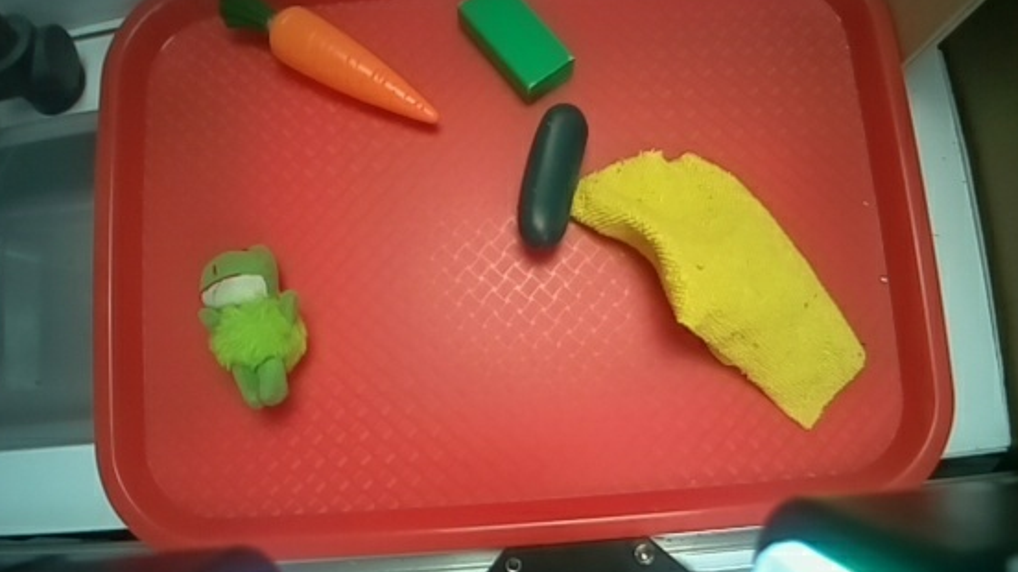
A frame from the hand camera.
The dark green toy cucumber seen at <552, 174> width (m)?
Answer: 0.025
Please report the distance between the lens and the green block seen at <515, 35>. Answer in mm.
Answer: 292
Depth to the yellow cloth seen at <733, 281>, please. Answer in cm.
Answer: 26.5
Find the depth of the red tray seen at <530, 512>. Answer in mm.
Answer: 275
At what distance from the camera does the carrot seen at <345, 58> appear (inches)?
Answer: 11.3
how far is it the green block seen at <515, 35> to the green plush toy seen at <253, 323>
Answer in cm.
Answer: 18.5
